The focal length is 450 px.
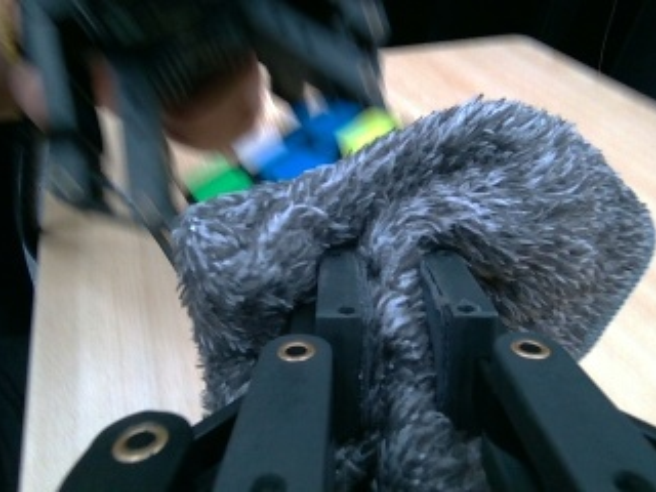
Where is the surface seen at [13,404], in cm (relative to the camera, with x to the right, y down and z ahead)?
(-19.9, 10.1, 28.9)

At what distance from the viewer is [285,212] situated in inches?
3.55

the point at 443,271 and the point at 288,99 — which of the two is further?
the point at 288,99

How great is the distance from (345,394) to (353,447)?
11 millimetres

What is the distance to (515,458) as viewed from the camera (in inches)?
2.46

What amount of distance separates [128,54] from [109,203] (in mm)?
46

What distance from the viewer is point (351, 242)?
0.095m

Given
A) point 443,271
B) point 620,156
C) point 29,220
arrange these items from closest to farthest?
point 443,271 < point 29,220 < point 620,156

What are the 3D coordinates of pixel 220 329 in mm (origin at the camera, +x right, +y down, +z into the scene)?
(-21, 16, 86)

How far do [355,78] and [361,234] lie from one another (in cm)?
6.6

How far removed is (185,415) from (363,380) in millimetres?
160

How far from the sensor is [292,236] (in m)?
0.089

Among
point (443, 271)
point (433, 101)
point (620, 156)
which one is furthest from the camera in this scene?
point (433, 101)

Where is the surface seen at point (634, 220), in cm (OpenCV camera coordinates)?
(7.1, -0.6, 9.9)

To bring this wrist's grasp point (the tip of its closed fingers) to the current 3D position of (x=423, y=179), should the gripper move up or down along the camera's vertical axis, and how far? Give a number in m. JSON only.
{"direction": "up", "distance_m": 0.023}

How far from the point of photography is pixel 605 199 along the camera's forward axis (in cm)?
9.6

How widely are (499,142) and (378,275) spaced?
0.040 m

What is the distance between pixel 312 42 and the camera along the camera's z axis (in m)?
0.141

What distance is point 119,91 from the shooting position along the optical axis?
0.431 feet

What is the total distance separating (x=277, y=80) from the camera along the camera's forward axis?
16.9cm

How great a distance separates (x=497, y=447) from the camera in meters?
0.067

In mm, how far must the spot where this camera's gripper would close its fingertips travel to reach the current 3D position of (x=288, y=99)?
98

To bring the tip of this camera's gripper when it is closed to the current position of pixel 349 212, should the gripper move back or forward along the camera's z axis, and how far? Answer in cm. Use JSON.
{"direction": "back", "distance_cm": 1.9}

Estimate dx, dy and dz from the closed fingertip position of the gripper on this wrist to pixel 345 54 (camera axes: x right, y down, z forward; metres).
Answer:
(-0.008, -0.069, 0.029)

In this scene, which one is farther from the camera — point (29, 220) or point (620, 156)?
point (620, 156)

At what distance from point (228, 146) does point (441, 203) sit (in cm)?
13.3

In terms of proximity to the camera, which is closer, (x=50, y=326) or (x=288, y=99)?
(x=288, y=99)
